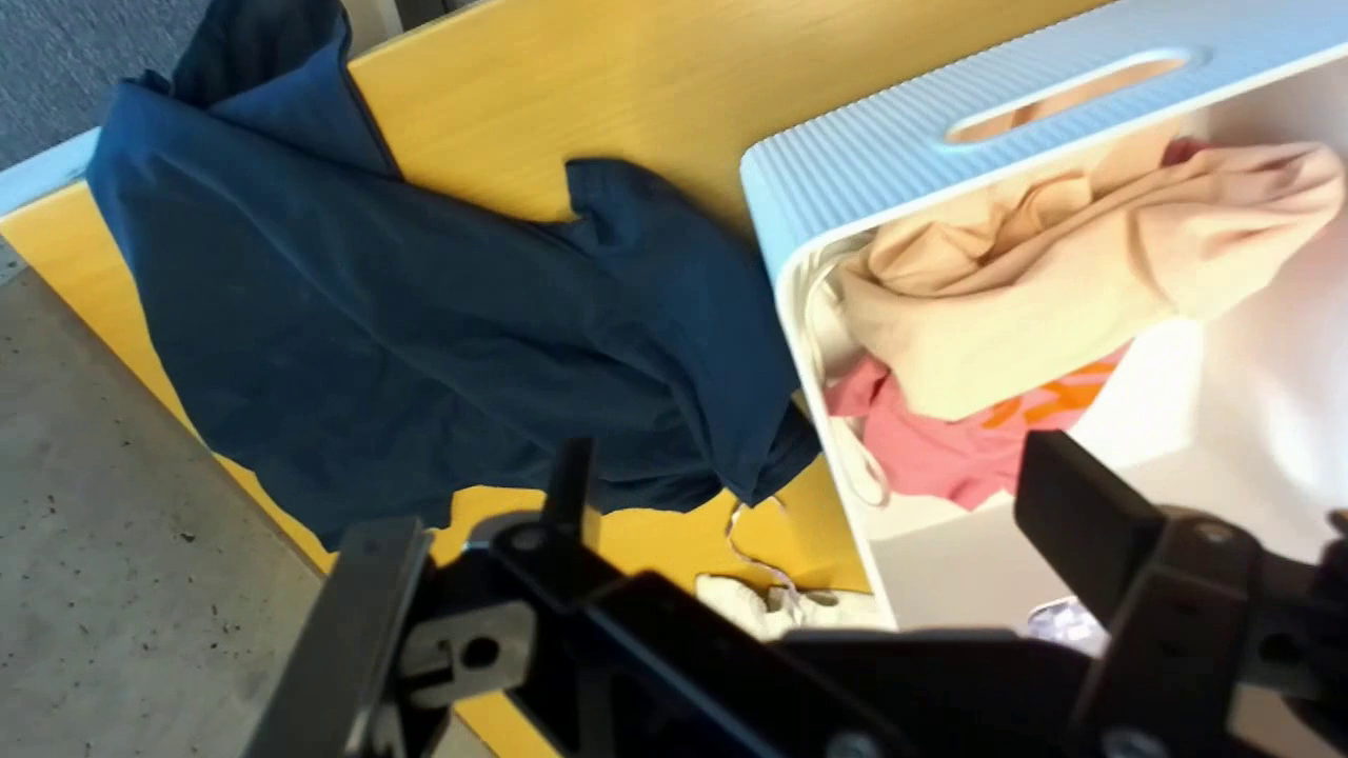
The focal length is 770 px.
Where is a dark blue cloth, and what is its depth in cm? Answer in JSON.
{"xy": [404, 335], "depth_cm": 46.2}
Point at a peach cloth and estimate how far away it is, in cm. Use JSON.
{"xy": [994, 293], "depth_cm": 40.1}
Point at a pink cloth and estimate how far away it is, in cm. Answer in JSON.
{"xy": [948, 459], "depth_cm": 54.5}
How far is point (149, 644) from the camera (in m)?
0.447
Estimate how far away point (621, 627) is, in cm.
8.8
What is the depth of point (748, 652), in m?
0.085
